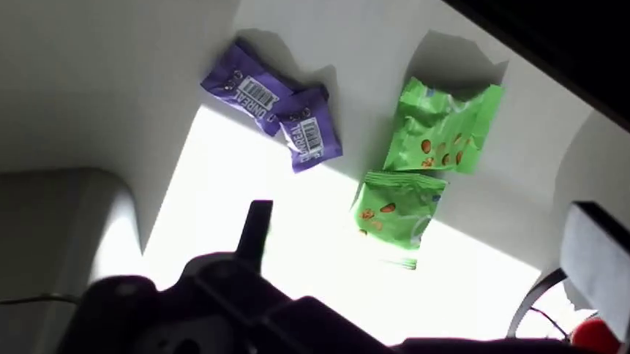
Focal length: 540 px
What's the minimum gripper opening that fits around the purple sachet at pixel (304,118)? 4.1 cm
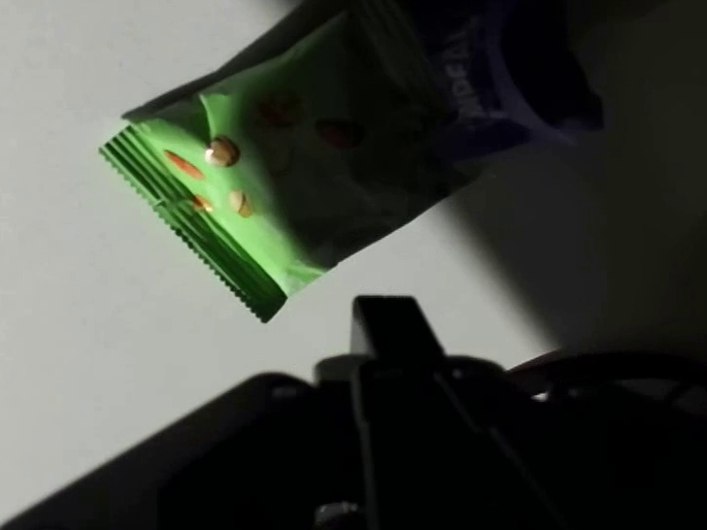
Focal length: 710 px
What's the minimum gripper opening that fits around the green sachet at pixel (282,167)? 9.6 cm
